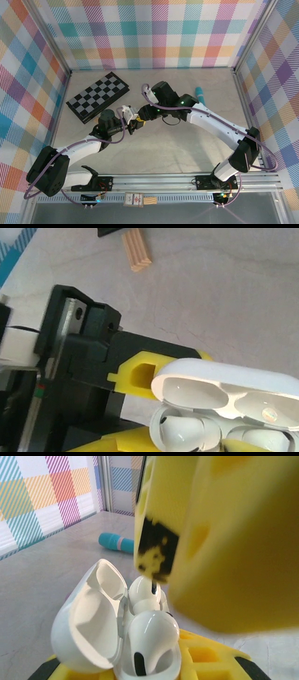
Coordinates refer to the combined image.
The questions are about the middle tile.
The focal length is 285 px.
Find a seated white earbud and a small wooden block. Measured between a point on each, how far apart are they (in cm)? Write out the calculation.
Seated white earbud: at (185, 435), depth ≈ 10.5 cm
Small wooden block: at (136, 249), depth ≈ 39.4 cm
Offset in the image plane ≈ 17.4 cm
Depth offset = 39.4 - 10.5 = 28.9 cm
Straight-line distance = √(offset in the image plane² + depth offset²) = √(17.4² + 28.9²) = 33.7 cm
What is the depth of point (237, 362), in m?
0.317
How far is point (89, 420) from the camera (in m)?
0.145
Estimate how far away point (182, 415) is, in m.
0.114
